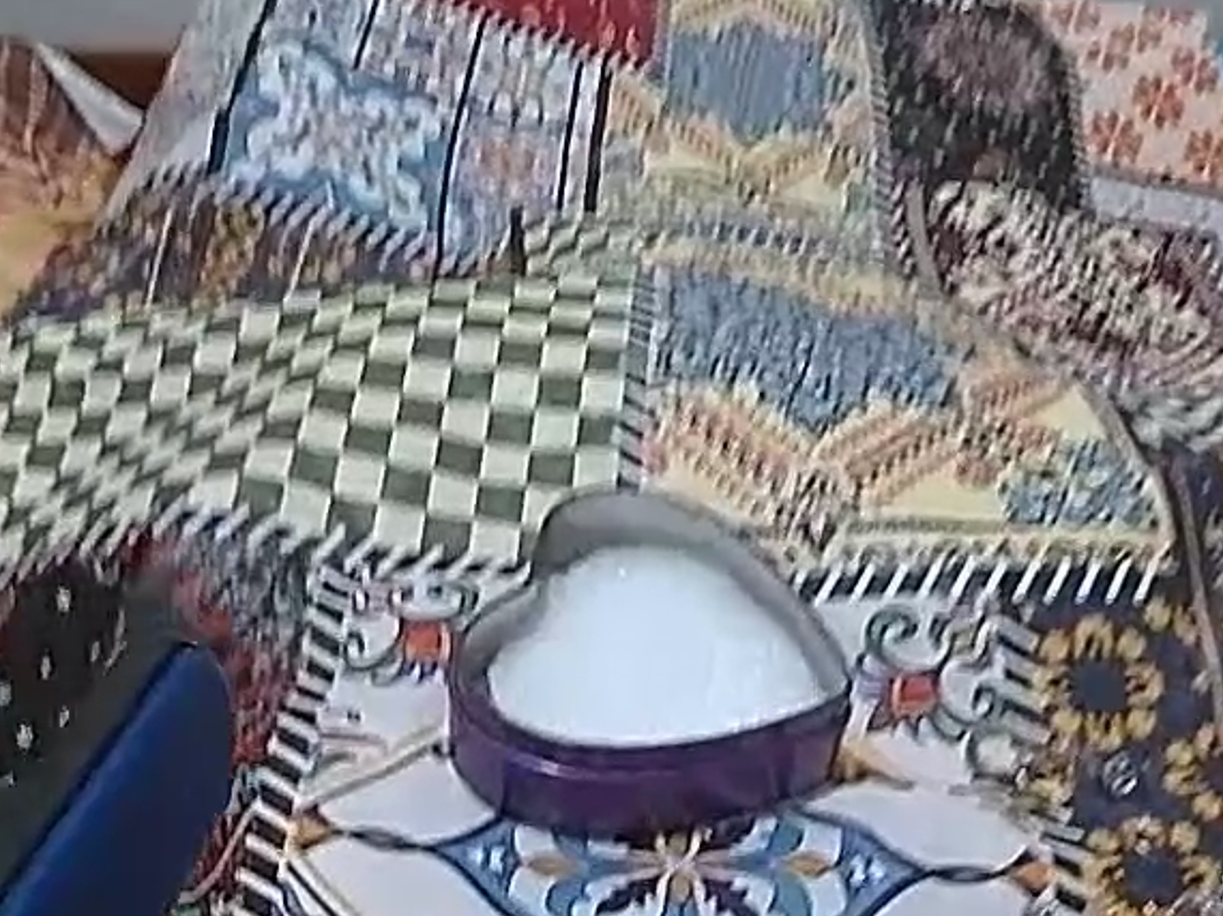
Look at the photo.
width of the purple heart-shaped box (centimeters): 9.1
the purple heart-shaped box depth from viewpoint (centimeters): 29.8
